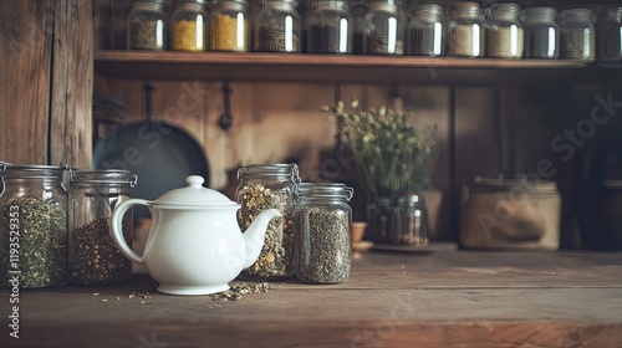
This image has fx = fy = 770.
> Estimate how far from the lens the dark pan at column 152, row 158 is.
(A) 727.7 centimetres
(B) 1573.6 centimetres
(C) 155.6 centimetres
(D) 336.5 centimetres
(C)
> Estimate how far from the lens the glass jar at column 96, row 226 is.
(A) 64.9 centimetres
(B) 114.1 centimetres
(B)
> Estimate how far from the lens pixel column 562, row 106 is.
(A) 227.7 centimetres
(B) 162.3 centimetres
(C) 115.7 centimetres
(B)
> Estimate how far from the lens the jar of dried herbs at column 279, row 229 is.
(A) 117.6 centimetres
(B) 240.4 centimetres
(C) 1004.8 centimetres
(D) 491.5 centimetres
(A)
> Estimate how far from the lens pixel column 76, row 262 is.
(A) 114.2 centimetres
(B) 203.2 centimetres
(A)
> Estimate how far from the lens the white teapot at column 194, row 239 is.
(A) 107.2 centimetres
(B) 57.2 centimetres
(A)
